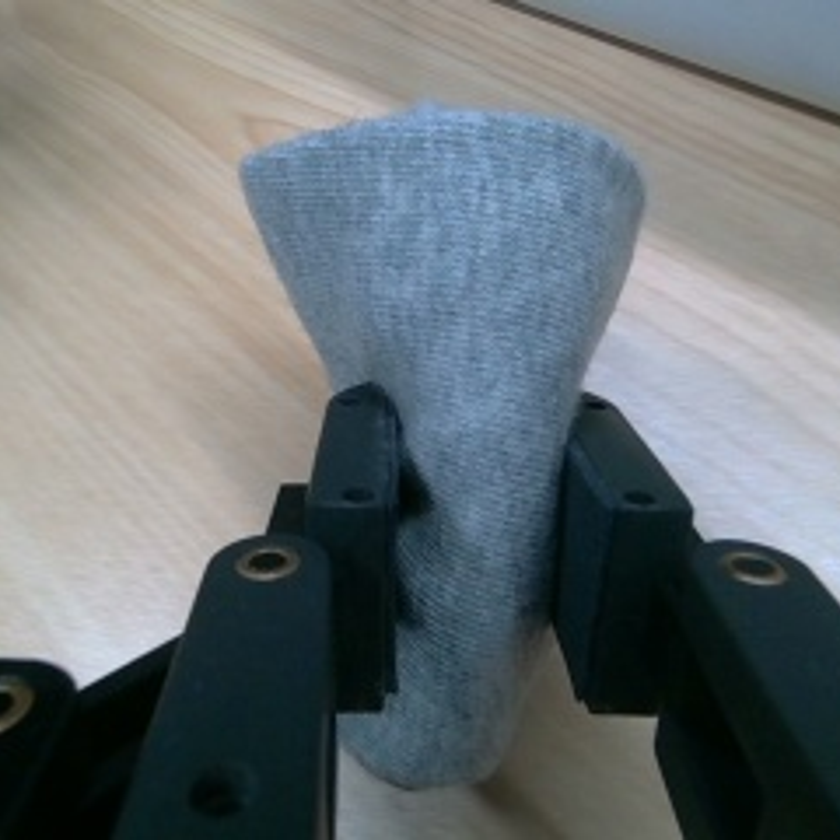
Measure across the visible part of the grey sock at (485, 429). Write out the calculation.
Physical size: about 6.3 cm
Opposite edges: (429, 111), (528, 670)
Apparent size = sqrt((528 - 429)^2 + (670 - 111)^2) = 568 px
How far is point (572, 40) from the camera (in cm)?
18.2
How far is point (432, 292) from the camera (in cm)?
7.8
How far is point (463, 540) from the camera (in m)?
0.084
